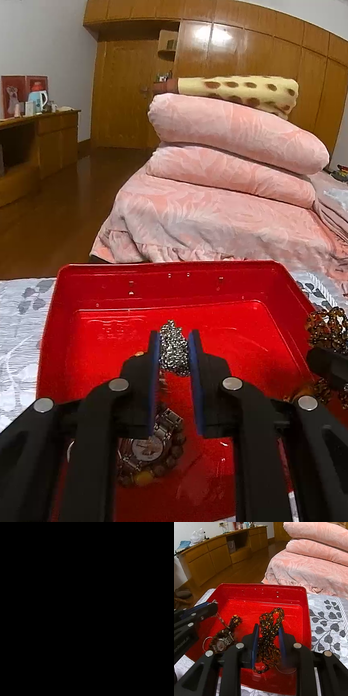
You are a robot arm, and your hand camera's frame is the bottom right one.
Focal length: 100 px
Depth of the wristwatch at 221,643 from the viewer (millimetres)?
Approximately 210 mm.
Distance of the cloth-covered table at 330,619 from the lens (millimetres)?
Its depth is about 226 mm.
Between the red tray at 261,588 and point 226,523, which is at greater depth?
Probably point 226,523.
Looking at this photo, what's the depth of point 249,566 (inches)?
Its depth is about 63.3 in.
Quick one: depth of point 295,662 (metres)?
Around 0.064 m.
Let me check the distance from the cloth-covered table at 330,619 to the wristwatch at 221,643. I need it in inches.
Roughly 11.1 in.
